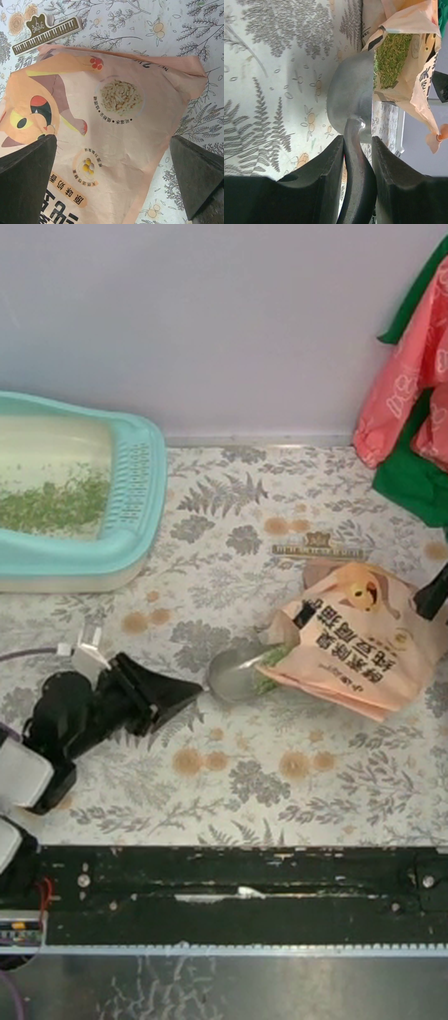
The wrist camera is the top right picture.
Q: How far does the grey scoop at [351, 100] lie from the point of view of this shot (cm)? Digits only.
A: 16
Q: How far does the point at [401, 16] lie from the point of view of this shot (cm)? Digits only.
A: 23
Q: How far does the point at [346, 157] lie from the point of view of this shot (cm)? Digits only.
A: 12
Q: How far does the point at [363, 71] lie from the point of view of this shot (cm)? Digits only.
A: 16
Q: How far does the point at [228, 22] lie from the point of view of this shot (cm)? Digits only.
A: 12
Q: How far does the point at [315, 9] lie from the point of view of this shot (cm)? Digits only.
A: 20
